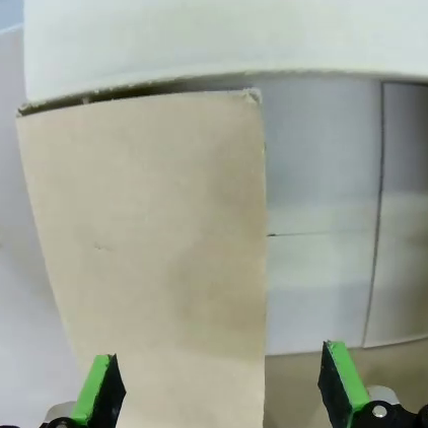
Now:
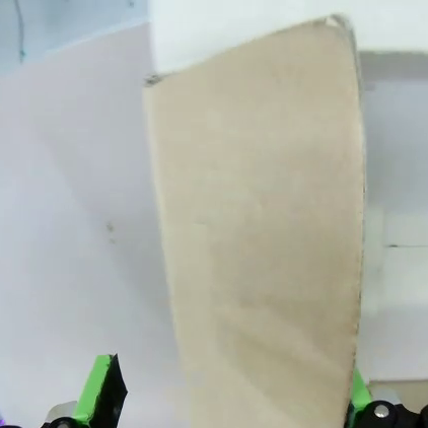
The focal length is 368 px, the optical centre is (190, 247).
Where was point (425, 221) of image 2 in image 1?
[306, 211]
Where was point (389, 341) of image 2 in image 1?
[278, 319]
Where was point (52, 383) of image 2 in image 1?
out of view
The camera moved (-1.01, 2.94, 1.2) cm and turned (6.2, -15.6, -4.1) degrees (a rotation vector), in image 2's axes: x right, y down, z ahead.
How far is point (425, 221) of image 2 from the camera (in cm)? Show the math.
Same point in image 1: (306, 211)
Lens distortion: too large to triangulate
Estimated depth ≈ 23.6 cm
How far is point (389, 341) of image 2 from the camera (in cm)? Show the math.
Same point in image 1: (278, 319)
Lens distortion: too large to triangulate
Estimated depth ≈ 27.1 cm
